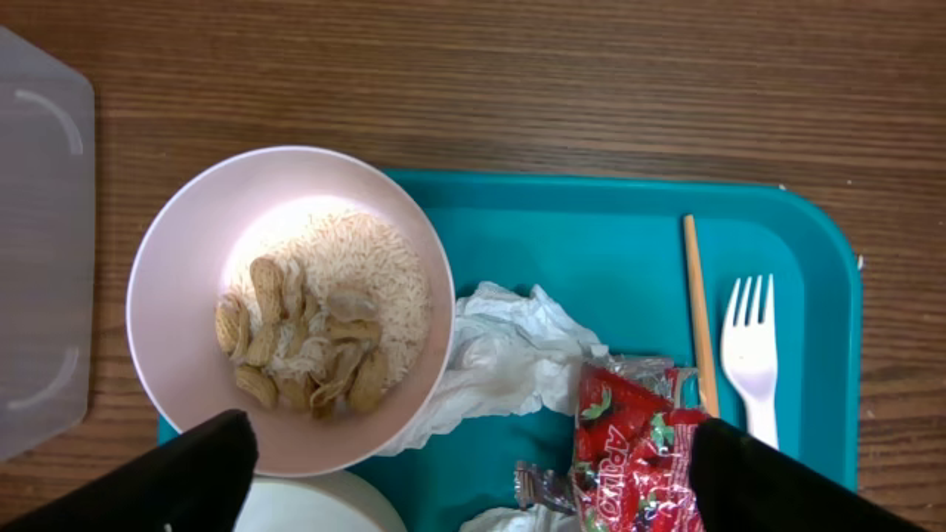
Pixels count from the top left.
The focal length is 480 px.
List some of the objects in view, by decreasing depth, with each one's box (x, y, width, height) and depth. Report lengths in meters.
- teal tray: [350, 170, 512, 362], 0.221 m
- wooden chopstick: [683, 214, 37, 204], 0.214 m
- white plastic fork: [721, 275, 58, 174], 0.214 m
- white rice: [229, 201, 201, 188], 0.210 m
- peanut: [282, 259, 22, 62], 0.206 m
- peanut: [231, 304, 20, 57], 0.206 m
- peanut: [276, 375, 39, 36], 0.205 m
- peanut: [245, 324, 36, 42], 0.203 m
- peanut: [214, 294, 28, 59], 0.201 m
- peanut: [250, 257, 32, 67], 0.201 m
- peanut: [327, 316, 54, 34], 0.200 m
- peanut: [327, 288, 51, 34], 0.200 m
- peanut: [235, 365, 43, 44], 0.200 m
- crumpled white tissue: [378, 282, 230, 173], 0.197 m
- peanut: [347, 349, 42, 65], 0.197 m
- clear plastic container: [0, 27, 95, 433], 0.192 m
- pink bowl: [126, 146, 328, 330], 0.186 m
- red candy wrapper: [569, 362, 138, 170], 0.169 m

